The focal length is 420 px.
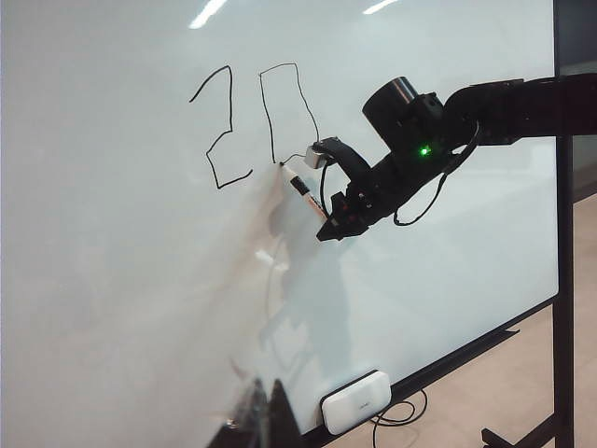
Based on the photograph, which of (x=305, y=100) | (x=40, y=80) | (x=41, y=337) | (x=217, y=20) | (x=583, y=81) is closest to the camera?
(x=583, y=81)

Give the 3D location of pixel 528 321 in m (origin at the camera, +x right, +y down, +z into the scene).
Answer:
(1.099, 0.478, 2.110)

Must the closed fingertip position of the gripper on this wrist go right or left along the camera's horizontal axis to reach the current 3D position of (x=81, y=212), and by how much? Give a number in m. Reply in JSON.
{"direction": "left", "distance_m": 0.246}

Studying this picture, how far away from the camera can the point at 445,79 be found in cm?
71.6

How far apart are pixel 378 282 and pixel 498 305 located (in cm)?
33.1

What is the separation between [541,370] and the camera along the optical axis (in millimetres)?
1748

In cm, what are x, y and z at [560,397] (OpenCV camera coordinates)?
(63.9, 43.4, 107.0)

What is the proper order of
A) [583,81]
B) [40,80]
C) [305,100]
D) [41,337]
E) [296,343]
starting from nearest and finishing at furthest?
[583,81] < [40,80] < [41,337] < [305,100] < [296,343]

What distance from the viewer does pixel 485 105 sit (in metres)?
0.413

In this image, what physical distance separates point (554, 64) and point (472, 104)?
0.578 m

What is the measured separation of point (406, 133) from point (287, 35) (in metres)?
0.230

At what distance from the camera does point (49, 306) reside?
0.482 meters

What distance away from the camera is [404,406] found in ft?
5.545

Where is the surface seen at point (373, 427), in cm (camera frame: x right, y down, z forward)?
(25.3, 76.6, 160.6)

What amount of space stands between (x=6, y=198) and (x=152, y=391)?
0.956ft

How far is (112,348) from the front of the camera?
0.522 metres

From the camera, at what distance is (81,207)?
48.4cm

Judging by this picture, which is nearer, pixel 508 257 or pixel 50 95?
pixel 50 95

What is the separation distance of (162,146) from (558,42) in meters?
0.799

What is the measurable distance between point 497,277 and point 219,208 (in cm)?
60.3

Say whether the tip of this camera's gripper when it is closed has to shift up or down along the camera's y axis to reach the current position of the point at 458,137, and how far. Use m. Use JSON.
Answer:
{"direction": "up", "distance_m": 0.128}

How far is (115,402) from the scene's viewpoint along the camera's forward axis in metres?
0.534

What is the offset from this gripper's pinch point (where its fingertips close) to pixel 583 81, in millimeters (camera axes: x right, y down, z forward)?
(244, -159, 265)

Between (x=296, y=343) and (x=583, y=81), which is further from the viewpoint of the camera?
(x=296, y=343)

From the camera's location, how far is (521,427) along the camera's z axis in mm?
1480

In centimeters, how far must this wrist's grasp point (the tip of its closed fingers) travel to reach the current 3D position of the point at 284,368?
58.4

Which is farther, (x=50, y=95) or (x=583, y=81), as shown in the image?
(x=50, y=95)
